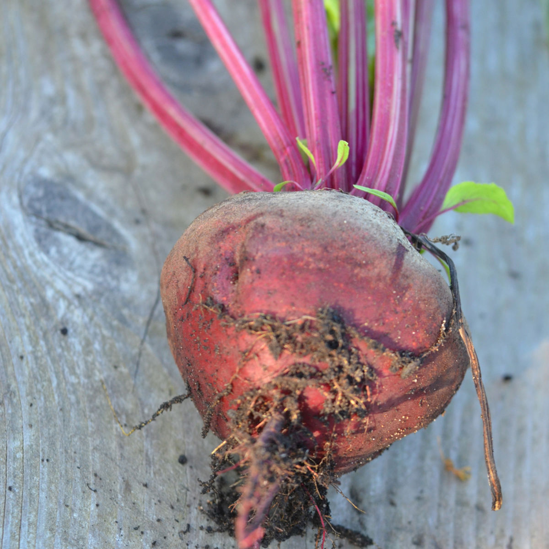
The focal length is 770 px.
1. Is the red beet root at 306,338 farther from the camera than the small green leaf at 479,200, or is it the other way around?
small green leaf
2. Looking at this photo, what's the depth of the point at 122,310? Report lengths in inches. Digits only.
10.0
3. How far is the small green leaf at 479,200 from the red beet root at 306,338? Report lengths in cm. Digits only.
7.8
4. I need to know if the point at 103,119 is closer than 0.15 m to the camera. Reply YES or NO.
NO
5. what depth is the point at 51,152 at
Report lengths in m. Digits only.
0.279
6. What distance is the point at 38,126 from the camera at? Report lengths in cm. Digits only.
28.5
